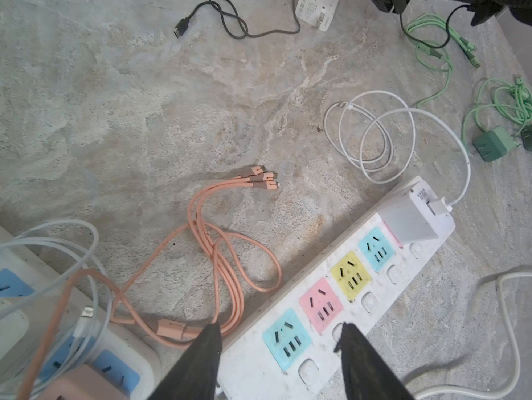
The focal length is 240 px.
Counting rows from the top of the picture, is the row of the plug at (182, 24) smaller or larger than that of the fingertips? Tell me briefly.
The row number is smaller for the plug at (182, 24).
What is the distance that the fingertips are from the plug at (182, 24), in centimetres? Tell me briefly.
roughly 34.9 cm
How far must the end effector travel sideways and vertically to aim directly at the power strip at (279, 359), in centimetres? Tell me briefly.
The offset is 0.1 cm to the right and 12.1 cm down.
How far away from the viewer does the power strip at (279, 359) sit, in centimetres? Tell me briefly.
Close to 20.6 cm.
